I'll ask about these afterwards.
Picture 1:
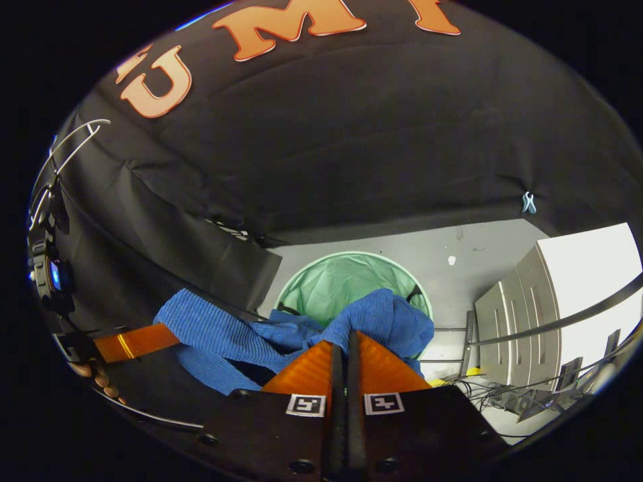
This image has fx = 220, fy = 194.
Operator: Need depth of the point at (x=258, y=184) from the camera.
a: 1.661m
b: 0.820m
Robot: b: 0.820m
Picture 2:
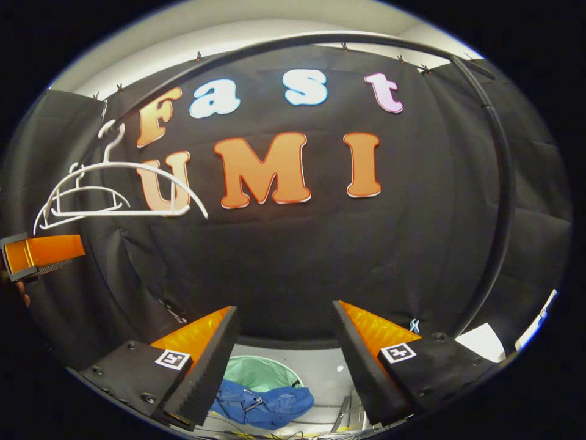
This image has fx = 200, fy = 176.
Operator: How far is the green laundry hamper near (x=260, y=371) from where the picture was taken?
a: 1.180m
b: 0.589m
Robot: b: 0.589m
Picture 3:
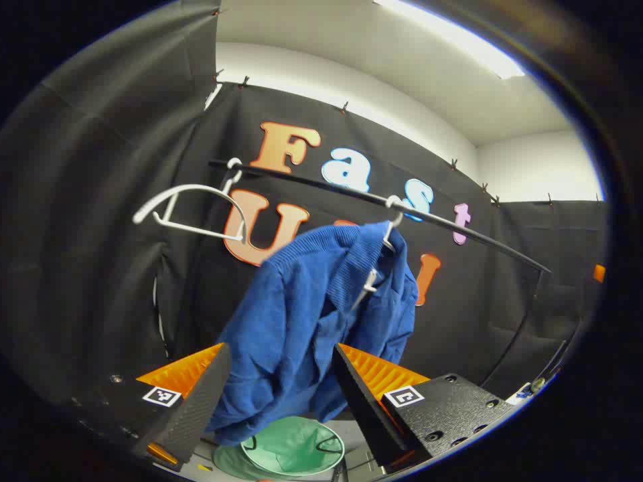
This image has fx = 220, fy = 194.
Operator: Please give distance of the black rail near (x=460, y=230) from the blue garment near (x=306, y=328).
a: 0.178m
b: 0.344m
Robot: b: 0.344m
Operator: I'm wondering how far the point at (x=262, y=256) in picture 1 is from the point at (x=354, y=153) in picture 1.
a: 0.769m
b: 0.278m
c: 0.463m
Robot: a: 0.769m
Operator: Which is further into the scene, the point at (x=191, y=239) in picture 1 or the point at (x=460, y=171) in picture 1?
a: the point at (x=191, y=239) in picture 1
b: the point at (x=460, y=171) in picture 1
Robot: a: the point at (x=191, y=239) in picture 1
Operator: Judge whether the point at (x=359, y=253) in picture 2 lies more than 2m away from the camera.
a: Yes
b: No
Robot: b: No
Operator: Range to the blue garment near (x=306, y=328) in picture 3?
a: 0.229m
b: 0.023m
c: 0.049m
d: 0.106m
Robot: a: 0.229m
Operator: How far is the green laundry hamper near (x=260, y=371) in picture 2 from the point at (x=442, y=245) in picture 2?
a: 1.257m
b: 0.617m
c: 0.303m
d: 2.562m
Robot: a: 1.257m
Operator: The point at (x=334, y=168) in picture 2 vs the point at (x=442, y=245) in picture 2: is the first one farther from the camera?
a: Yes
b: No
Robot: b: No
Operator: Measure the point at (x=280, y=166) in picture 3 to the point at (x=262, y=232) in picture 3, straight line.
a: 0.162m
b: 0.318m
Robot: b: 0.318m
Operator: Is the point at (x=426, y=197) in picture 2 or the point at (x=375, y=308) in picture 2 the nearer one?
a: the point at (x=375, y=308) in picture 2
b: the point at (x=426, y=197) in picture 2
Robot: b: the point at (x=426, y=197) in picture 2
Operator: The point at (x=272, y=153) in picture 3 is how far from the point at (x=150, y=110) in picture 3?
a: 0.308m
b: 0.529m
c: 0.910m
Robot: b: 0.529m
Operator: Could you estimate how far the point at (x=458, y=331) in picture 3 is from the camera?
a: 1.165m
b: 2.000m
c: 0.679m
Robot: a: 1.165m
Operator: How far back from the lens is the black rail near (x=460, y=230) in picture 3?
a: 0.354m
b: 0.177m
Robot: a: 0.354m
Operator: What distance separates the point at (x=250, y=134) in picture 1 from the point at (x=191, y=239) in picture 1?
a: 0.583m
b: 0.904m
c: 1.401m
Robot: a: 0.583m
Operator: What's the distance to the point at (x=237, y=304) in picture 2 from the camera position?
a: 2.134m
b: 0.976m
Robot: b: 0.976m
